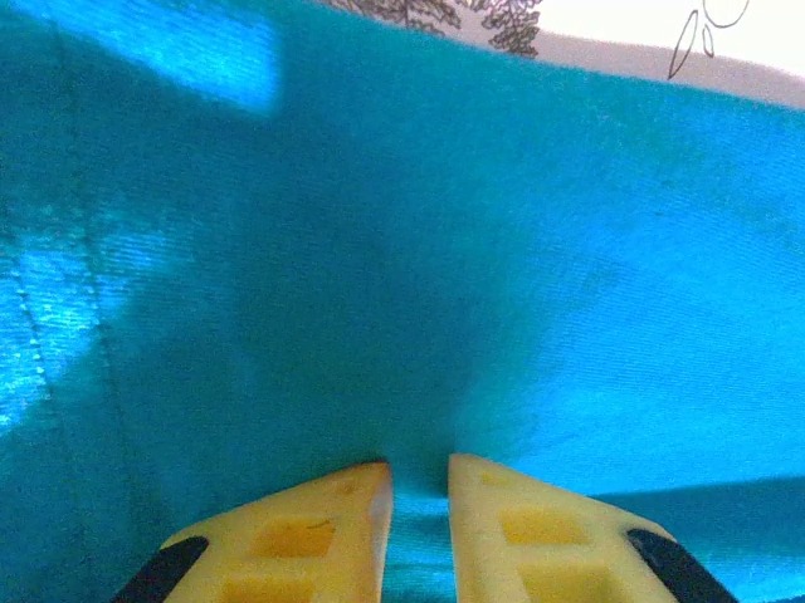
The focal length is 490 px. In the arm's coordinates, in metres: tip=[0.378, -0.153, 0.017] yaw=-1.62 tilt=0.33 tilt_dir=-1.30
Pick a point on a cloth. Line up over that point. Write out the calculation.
Cloth: at (315, 239)
Going straight down, the gripper lands at: (414, 477)
Gap right in the picture ≈ -0.015 m
Gap up in the picture ≈ 0.048 m
Picture right, in the arm's axes = (cos(yaw), sin(yaw)) = (cos(-1.62), sin(-1.62)) = (-0.049, -0.999)
Picture up, in the arm's axes = (-sin(yaw), cos(yaw)) = (0.999, -0.049)
Move = gap right × picture right + gap up × picture up = -0.015 × (-0.049, -0.999) + 0.048 × (0.999, -0.049) = (0.049, 0.013) m
Target = tip + move = (0.378, -0.153) + (0.049, 0.013) = (0.427, -0.140) m
Distance to move = √(0.049² + 0.013²) = 0.051 m
Already lined up (within 0.02 m)? 0.051 ≥ 0.02, so no
